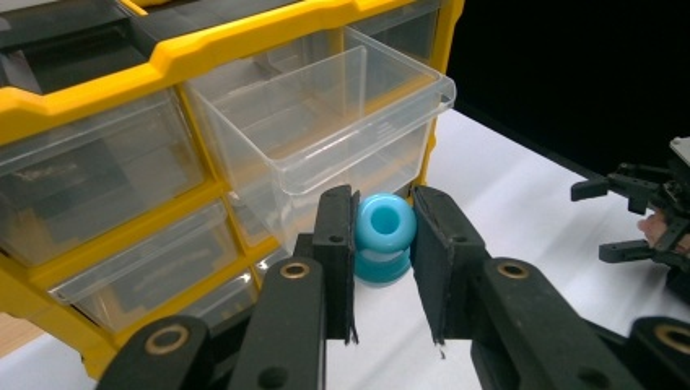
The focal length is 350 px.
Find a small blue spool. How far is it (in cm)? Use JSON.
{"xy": [386, 221], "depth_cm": 10.1}
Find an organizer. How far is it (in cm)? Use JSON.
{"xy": [121, 288], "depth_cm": 25.2}
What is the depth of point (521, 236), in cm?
48.0
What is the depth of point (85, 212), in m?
0.209
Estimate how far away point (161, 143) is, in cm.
21.6
